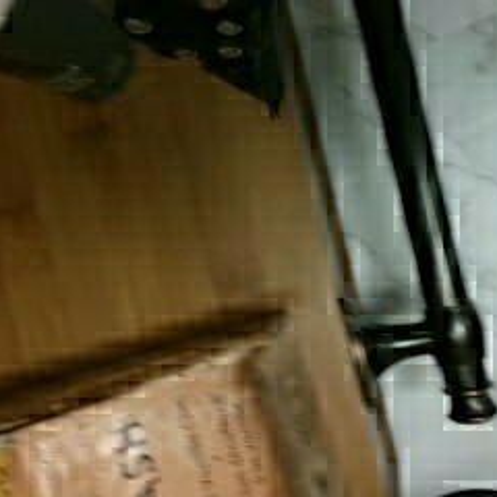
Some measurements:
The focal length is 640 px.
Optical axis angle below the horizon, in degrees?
77 deg.
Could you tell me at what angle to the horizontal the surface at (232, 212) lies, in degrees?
0 deg.
